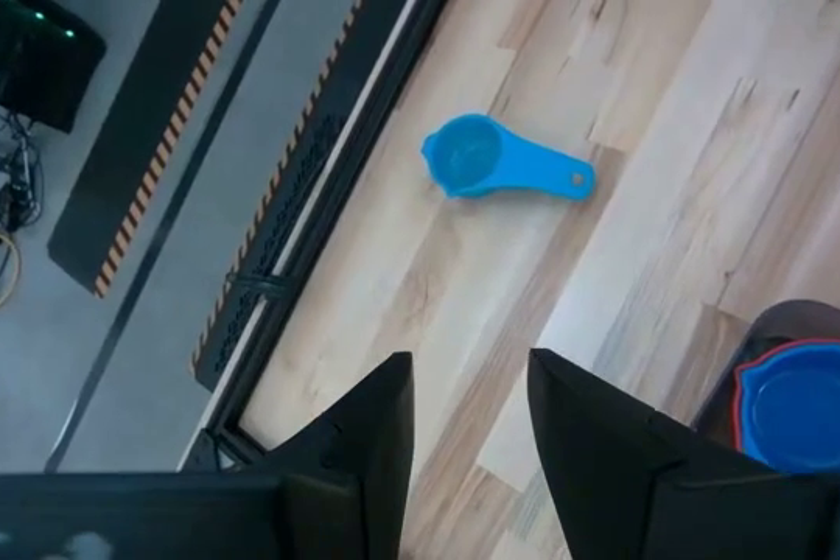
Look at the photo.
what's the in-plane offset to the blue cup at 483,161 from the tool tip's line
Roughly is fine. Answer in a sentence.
Move 4 centimetres right and 1 centimetre up.

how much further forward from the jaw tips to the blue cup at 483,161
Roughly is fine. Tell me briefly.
Approx. 34 centimetres.

